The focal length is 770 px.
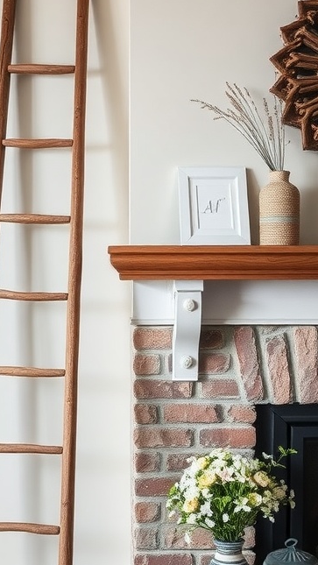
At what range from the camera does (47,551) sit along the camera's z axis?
8.65ft

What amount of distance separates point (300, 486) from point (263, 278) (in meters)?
0.70

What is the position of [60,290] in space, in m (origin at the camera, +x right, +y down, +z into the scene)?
(-0.34, 0.03, 2.63)

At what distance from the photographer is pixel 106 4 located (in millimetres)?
2635

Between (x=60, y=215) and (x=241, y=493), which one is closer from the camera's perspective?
(x=241, y=493)

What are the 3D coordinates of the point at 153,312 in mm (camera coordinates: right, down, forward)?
(-17, 94, 2414)

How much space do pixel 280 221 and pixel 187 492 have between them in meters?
0.85

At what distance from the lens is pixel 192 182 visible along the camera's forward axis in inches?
94.2

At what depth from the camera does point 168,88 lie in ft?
7.96

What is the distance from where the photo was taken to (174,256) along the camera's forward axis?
88.2 inches

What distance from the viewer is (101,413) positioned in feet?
8.70

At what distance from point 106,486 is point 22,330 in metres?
0.62

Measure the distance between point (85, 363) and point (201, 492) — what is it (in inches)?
26.1

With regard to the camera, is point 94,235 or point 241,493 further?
point 94,235

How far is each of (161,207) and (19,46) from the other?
30.3 inches

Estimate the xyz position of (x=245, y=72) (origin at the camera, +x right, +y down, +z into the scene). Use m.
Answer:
(0.27, -0.66, 2.44)

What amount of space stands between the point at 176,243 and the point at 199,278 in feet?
0.61

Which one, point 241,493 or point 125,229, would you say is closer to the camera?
point 241,493

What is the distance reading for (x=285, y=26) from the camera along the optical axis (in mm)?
2402

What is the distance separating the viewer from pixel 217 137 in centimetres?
243

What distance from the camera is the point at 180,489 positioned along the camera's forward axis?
88.9 inches
